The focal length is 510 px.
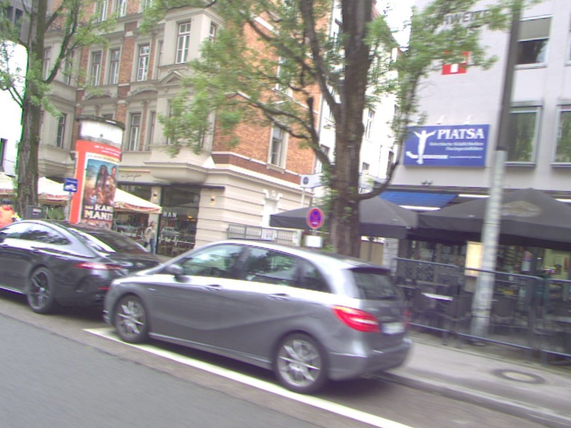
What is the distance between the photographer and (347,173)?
11052 millimetres

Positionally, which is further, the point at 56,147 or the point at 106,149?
the point at 56,147

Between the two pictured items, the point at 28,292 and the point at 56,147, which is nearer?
the point at 28,292

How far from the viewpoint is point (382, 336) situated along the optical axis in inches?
212

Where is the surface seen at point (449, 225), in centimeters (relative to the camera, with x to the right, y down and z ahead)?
(348, 23, 1049)

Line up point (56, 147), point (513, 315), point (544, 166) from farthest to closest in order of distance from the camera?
point (56, 147)
point (544, 166)
point (513, 315)

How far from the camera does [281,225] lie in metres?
13.2

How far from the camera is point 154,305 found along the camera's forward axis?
6.59 metres

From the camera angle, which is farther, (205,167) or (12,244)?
(205,167)

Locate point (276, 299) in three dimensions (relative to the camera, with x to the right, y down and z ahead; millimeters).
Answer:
(-94, 923, 5653)

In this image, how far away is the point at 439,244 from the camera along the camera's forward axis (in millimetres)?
17359

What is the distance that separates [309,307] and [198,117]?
6.95 m

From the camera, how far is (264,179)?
2557 centimetres

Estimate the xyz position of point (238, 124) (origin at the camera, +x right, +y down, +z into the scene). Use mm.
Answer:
(-976, -1839, 11188)

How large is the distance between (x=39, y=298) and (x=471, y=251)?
12.7m

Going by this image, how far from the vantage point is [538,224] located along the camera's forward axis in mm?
9442

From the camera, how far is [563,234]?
30.1 ft

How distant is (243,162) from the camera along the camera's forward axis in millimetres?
24450

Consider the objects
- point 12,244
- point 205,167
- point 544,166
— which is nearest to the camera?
point 12,244

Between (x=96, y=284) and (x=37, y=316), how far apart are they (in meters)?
1.08

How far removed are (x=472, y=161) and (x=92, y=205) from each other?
12.7m

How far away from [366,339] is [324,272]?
0.85 m

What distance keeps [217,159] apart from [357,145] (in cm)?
1413
